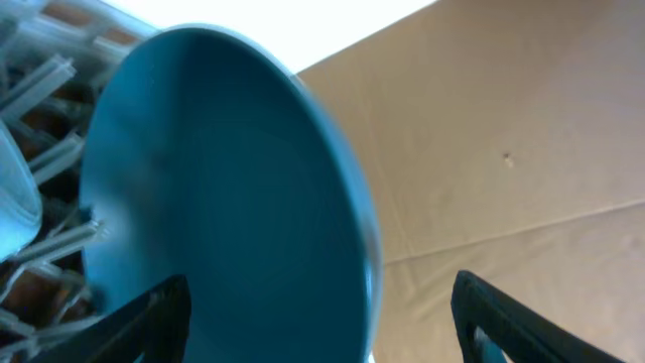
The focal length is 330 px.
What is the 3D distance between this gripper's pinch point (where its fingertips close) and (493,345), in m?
0.05

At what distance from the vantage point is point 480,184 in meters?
0.52

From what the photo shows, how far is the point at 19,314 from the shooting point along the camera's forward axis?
0.709ft

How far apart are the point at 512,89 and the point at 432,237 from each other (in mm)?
263

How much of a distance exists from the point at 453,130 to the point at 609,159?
209mm

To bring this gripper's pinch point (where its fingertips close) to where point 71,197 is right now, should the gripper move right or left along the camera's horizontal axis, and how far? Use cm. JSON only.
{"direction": "left", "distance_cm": 19.4}

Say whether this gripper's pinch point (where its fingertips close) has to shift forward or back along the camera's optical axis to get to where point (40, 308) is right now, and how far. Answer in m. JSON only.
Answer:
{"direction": "forward", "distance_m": 0.132}

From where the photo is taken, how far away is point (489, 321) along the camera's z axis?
0.07 metres

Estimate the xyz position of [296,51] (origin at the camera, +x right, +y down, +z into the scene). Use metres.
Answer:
(-0.041, -0.232, 0.591)

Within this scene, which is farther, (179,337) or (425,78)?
(425,78)

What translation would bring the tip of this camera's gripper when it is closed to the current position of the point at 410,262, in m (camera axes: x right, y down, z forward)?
(0.158, 0.108, 0.472)

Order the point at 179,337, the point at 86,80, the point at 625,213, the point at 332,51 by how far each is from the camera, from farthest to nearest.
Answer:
the point at 332,51 → the point at 625,213 → the point at 86,80 → the point at 179,337

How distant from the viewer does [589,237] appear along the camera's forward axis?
1.510 ft

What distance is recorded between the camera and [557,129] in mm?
474

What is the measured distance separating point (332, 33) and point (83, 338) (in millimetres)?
590

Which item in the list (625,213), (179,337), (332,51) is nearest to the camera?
(179,337)

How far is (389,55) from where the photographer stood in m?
0.58

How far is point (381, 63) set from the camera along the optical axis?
58.7 centimetres

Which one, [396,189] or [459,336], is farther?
[396,189]

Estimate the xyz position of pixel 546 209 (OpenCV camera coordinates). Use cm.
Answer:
(33.7, 4.3, 48.1)

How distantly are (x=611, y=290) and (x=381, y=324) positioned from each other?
34.1 cm

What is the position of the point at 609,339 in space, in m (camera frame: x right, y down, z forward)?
(0.403, 0.221, 0.452)

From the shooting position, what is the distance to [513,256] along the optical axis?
500mm

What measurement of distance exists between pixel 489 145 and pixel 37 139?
548 mm

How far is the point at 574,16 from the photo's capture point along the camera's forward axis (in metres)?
0.46

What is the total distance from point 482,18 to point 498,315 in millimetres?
571
